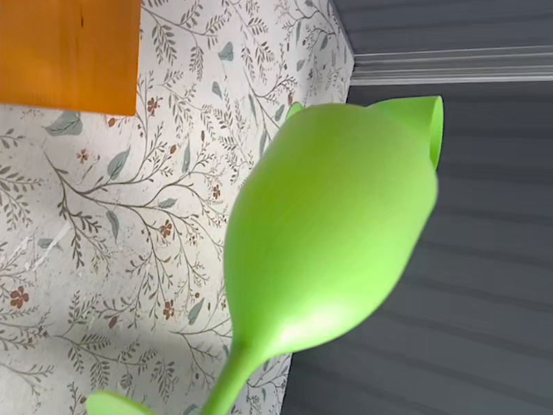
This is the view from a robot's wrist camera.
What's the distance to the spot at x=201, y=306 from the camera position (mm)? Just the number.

487

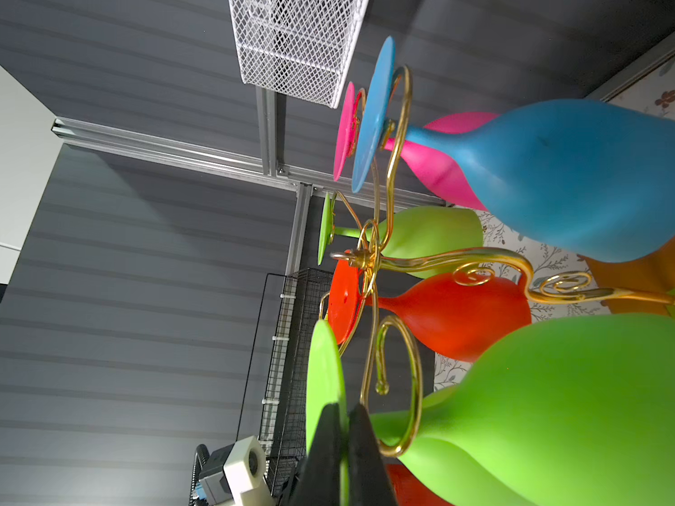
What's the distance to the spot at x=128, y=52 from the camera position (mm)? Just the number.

476

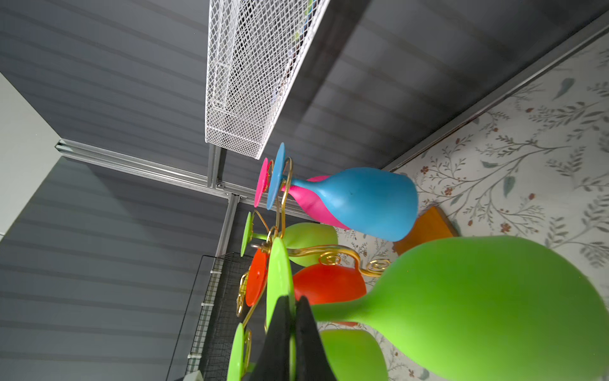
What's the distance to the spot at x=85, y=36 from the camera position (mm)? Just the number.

357

